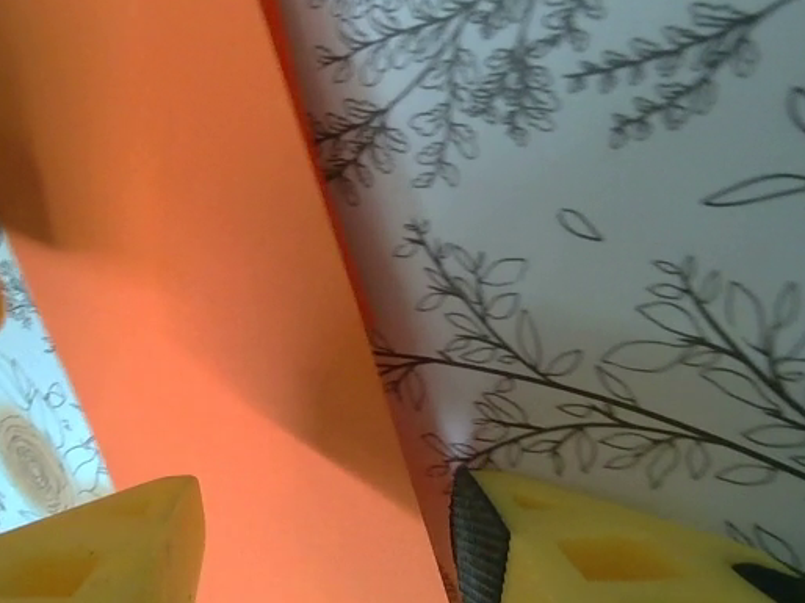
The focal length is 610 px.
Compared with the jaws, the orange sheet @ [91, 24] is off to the left.
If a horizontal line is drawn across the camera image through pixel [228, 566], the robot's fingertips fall above it.
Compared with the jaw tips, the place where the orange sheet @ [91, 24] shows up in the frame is higher.
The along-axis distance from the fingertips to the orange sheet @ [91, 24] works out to 0.043 meters.
